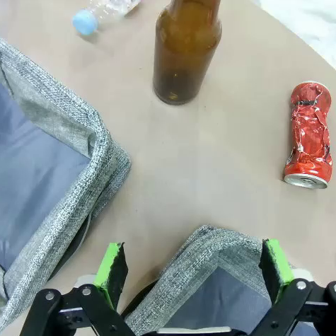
> depth from camera for the crushed red can at (307, 136)
Judging by eye, the crushed red can at (307, 136) is 251 mm from the camera.
> Give me the range from the camera to the point at (139, 147).
The picture puts the point at (139, 147) at a depth of 270 mm.
> What is the depth value of the point at (155, 145)?
The camera is separated from the point at (155, 145) by 272 mm.
> i need the depth for the point at (56, 75)
The distance between the lens and the point at (56, 75) is 278 mm.
> What distance is there between the point at (129, 301) and the crushed red can at (307, 136)?
Straight-line distance, the point at (129, 301) to the crushed red can at (307, 136): 265 mm.
> need distance the point at (222, 192) to the point at (139, 147)
distance from the point at (222, 192) to the point at (139, 147) is roughly 103 mm
> How far does the point at (27, 143) lie from the point of view of this shot?
The range from the camera to the point at (27, 143) is 253 mm.
